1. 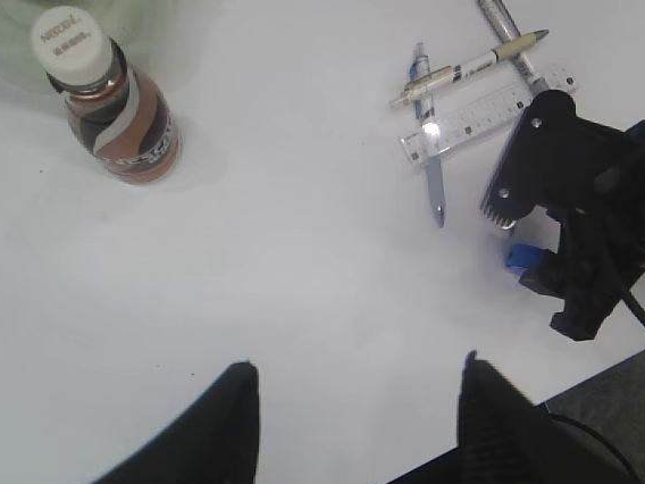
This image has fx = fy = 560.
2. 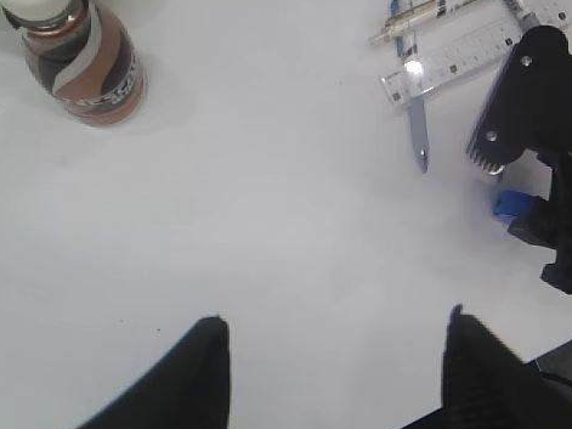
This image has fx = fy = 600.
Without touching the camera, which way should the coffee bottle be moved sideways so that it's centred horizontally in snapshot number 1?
right
